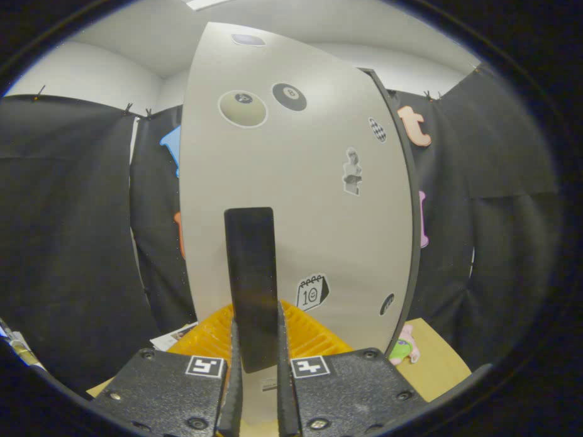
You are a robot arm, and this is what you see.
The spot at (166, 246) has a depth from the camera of 830 millimeters.
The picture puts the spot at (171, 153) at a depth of 827 millimeters.
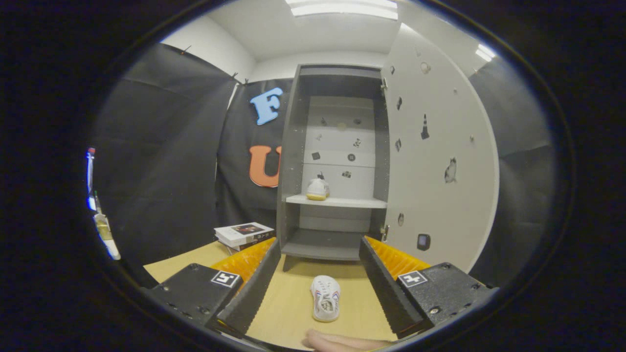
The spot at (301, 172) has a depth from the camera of 749 millimeters.
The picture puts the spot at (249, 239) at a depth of 569 millimeters.
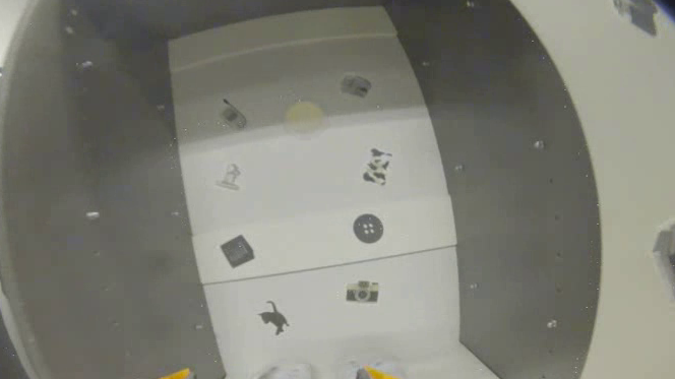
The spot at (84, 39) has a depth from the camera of 208 millimeters.
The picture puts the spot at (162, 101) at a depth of 383 millimeters.
